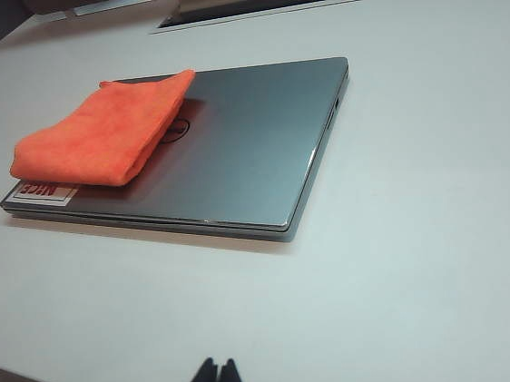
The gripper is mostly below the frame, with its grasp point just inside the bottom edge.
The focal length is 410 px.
**Question:** How much more forward travel do the fingers need to be level with the orange rag at column 102, row 145? In inches, please. Return JSON.
**Answer:** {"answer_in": 12.8}

**Question:** What's the sideways correction so the jaws line up with the orange rag at column 102, row 145? In inches, please. Return JSON. Positive means right.
**Answer:** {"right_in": -6.1}

**Question:** Before grasping the white sticker at column 31, row 192, does the gripper need to go left? Return JSON.
**Answer:** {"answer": true}

**Question:** Compute the distance along the gripper's forward axis from the finger tips to the white sticker at column 31, row 192. In inches, please. Return JSON.
**Answer:** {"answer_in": 12.2}

**Question:** Is the laptop at column 230, row 171 inside 26 inches of the manipulator's finger tips? Return JSON.
**Answer:** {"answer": true}

